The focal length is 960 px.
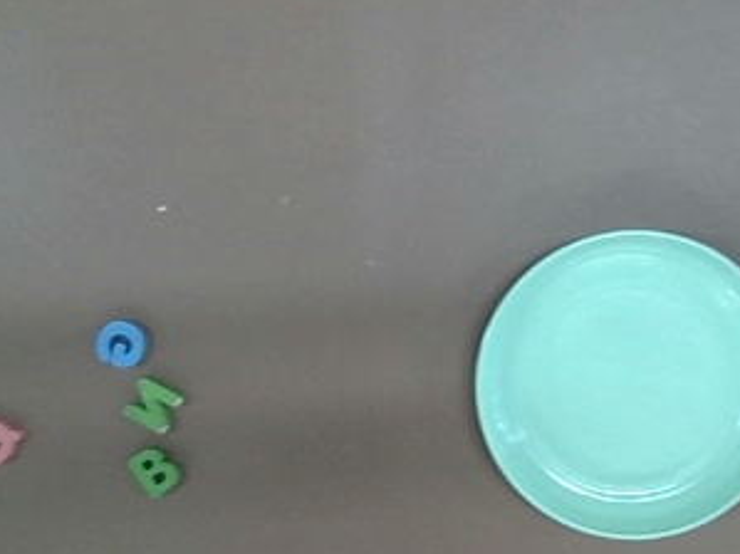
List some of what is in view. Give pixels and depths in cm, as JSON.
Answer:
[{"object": "green plate", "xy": [634, 382], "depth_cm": 60.8}]

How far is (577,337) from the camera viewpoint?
0.611m

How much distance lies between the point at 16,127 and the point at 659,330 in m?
0.442

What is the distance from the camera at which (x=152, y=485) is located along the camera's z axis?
0.656 m

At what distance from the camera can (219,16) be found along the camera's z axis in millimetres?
630

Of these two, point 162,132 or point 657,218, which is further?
point 162,132

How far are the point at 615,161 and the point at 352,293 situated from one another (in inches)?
7.49

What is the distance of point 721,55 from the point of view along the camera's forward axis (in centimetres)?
58.6

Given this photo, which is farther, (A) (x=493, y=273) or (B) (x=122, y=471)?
(B) (x=122, y=471)

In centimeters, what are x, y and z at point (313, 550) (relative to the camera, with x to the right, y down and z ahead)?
(-3.7, 18.4, 65.3)

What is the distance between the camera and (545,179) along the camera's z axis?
61.0 centimetres

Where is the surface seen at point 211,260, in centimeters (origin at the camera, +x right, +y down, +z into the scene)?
(-10.3, -1.1, 64.5)

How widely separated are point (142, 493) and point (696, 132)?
439 millimetres

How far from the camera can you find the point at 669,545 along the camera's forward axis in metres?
0.617

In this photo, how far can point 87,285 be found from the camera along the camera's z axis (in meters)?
0.659

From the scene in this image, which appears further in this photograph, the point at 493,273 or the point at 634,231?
the point at 493,273

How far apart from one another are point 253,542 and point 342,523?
63 mm

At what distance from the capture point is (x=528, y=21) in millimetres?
601
